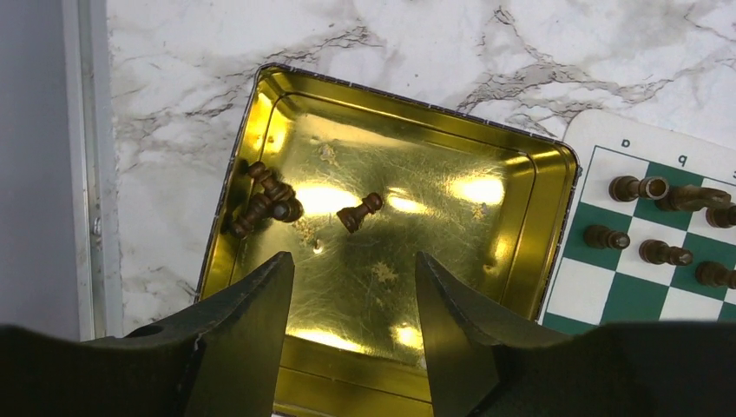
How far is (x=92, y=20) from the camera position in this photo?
0.788 ft

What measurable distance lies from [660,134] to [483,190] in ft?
0.395

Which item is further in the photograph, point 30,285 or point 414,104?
point 30,285

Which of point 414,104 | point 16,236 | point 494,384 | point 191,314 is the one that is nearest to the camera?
point 494,384

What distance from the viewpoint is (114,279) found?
10.16 inches

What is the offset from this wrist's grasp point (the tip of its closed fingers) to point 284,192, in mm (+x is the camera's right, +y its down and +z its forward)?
(-44, -31, 71)

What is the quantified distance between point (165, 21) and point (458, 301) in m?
0.252

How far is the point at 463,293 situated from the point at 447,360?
0.019 meters

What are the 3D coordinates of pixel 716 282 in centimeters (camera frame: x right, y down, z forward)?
(21.6, 4.4, 23.3)

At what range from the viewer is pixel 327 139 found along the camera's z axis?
235 millimetres

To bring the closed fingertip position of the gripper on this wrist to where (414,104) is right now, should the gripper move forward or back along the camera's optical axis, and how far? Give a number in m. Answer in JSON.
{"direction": "forward", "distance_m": 0.036}

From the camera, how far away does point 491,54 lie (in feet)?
0.777

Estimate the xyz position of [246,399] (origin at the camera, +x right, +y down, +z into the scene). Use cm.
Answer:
(-3.0, 4.5, 9.0)

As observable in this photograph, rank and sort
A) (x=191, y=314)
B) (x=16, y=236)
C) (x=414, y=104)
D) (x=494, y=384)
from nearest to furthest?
(x=494, y=384)
(x=191, y=314)
(x=414, y=104)
(x=16, y=236)

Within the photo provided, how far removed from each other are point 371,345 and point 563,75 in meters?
0.212

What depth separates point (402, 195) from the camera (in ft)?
0.776

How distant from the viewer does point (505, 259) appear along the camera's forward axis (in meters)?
0.234

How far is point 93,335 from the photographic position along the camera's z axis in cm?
26.4

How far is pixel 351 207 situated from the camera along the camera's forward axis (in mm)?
236

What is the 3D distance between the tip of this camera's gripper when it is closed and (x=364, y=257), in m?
0.090

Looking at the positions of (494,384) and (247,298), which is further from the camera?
(247,298)

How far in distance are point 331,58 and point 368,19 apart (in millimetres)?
34

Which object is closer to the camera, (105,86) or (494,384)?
(494,384)

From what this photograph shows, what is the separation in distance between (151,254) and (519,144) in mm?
235

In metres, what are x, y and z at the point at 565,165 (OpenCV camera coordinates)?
(0.099, -0.024, 0.190)

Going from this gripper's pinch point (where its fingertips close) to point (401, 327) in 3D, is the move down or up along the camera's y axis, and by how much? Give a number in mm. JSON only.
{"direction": "down", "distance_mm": 54}

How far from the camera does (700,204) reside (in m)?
0.211
